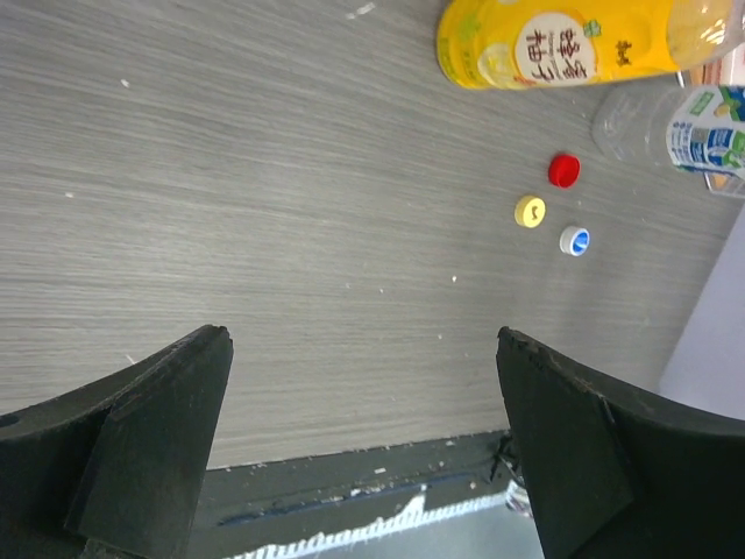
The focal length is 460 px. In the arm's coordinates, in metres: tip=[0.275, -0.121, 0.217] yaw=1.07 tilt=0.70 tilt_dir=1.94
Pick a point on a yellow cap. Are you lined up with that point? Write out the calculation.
Yellow cap: pixel (531, 209)
Going straight down, the gripper lands at: (223, 215)
Gap right in the picture ≈ 0.286 m
Gap up in the picture ≈ -0.020 m
Picture right, in the arm's axes = (cos(yaw), sin(yaw)) = (cos(1.07), sin(1.07)) = (0.480, 0.877)
Picture up, in the arm's axes = (-sin(yaw), cos(yaw)) = (-0.877, 0.480)
Move = gap right * picture right + gap up * picture up = 0.286 * (0.480, 0.877) + (-0.020) * (-0.877, 0.480) = (0.155, 0.241) m
Target = tip + move = (0.275, -0.121) + (0.155, 0.241) = (0.430, 0.120) m
Distance to move = sqrt(0.155^2 + 0.241^2) = 0.287 m
Lined up (within 0.02 m)? 0.287 >= 0.02, so no
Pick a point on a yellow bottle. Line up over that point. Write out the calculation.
Yellow bottle: pixel (495, 43)
Going straight down, the gripper lands at: (223, 215)
Gap right in the picture ≈ 0.166 m
Gap up in the picture ≈ 0.109 m
Picture right, in the arm's axes = (cos(yaw), sin(yaw)) = (cos(1.07), sin(1.07)) = (0.480, 0.877)
Picture up, in the arm's axes = (-sin(yaw), cos(yaw)) = (-0.877, 0.480)
Move = gap right * picture right + gap up * picture up = 0.166 * (0.480, 0.877) + 0.109 * (-0.877, 0.480) = (-0.016, 0.198) m
Target = tip + move = (0.275, -0.121) + (-0.016, 0.198) = (0.259, 0.077) m
Distance to move = sqrt((-0.016)^2 + 0.198^2) = 0.199 m
Lined up before the move (within 0.02 m)? 0.199 >= 0.02, so no
